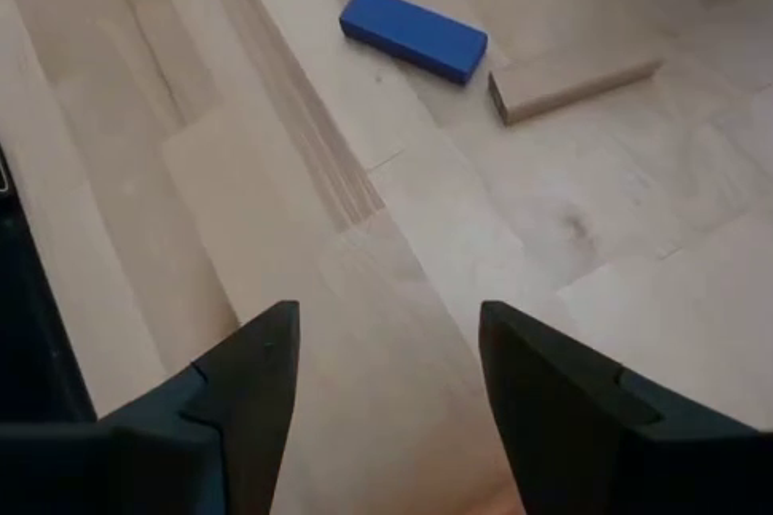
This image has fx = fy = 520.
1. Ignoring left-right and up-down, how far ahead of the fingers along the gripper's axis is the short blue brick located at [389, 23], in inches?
7.7 inches.
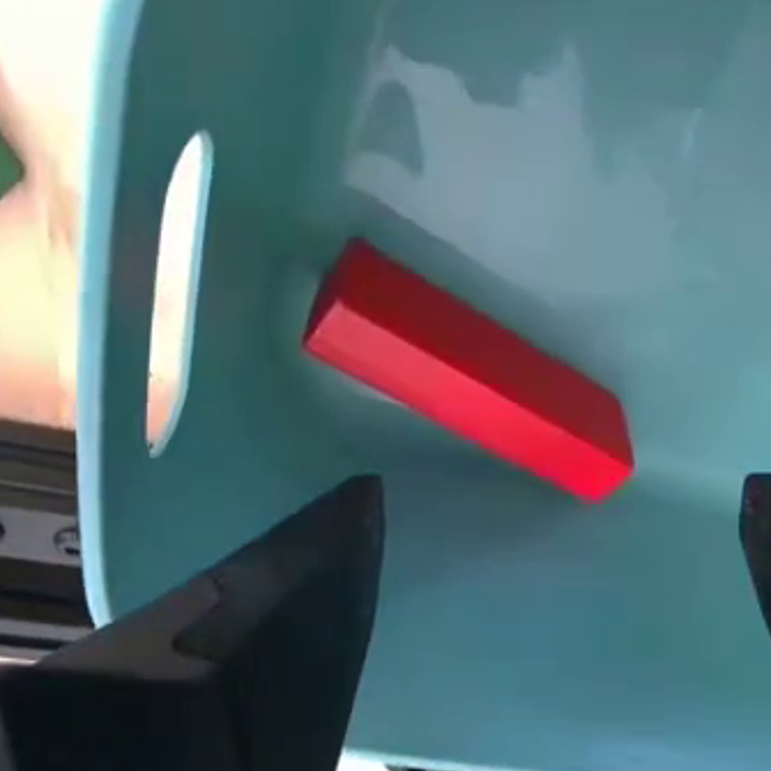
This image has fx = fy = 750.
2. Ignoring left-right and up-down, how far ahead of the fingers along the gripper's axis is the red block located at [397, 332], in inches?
1.8 inches.
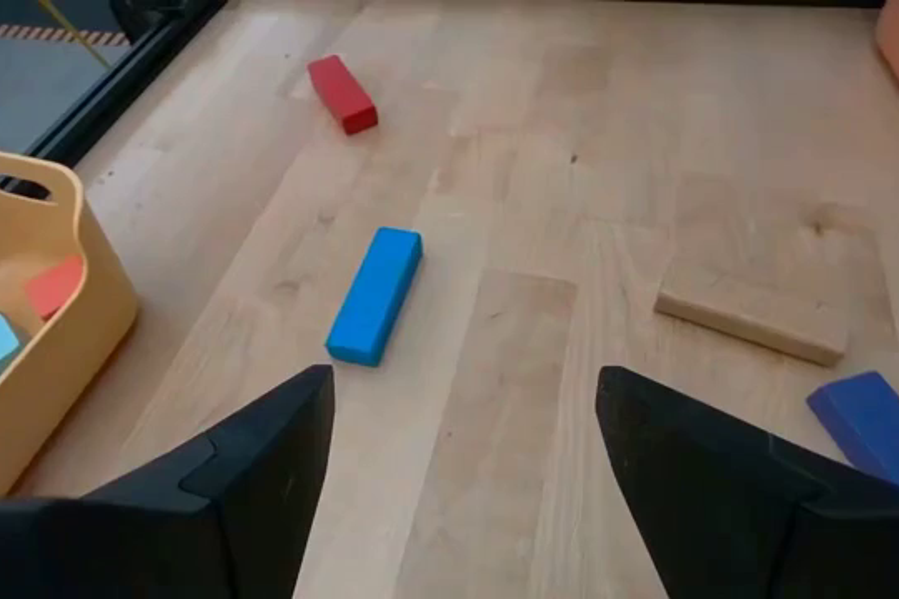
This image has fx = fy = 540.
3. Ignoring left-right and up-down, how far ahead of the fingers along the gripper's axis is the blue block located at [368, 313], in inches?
5.7 inches.
